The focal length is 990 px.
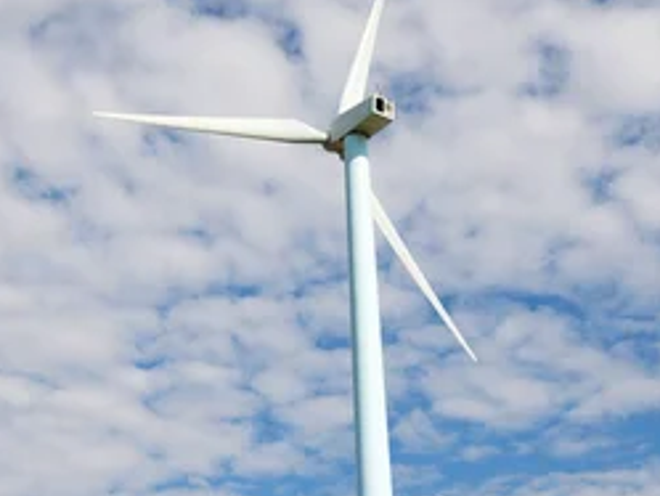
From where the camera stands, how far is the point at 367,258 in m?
63.3

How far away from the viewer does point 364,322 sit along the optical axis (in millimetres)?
61333

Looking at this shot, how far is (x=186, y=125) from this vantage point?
66406 mm

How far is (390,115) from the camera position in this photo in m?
67.6

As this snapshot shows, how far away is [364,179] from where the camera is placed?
218ft
